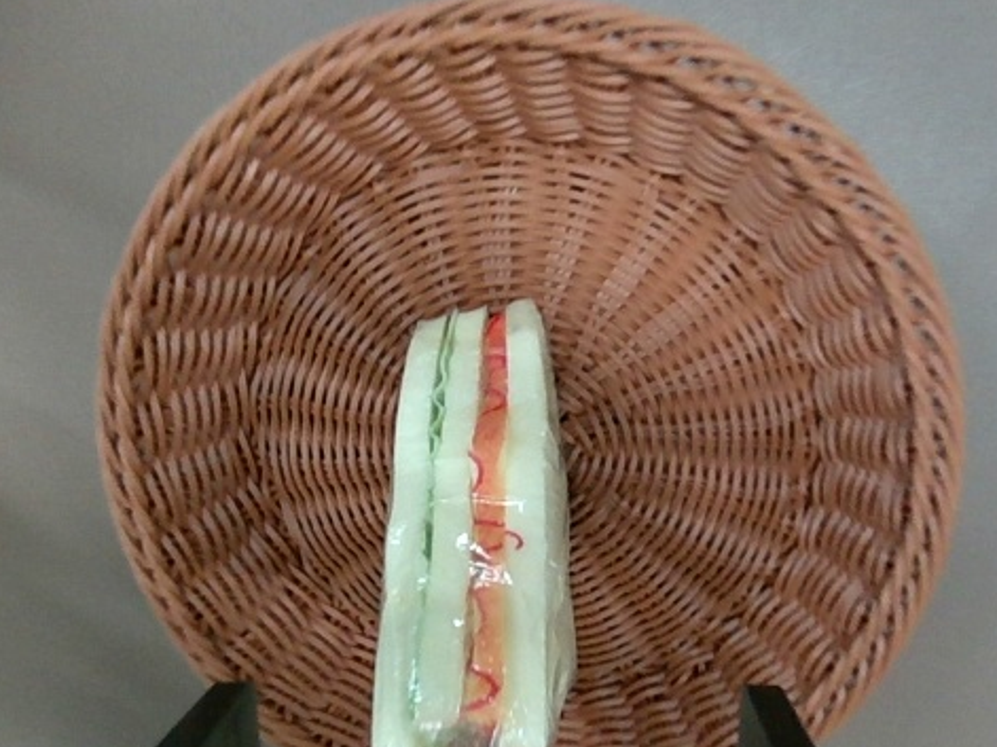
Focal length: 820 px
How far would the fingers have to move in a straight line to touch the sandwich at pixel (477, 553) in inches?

3.2 inches

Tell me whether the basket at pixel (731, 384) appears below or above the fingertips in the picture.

above

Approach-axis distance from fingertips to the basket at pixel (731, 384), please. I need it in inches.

5.9 inches

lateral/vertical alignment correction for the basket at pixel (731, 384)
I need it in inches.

2.9 inches right, 1.8 inches up

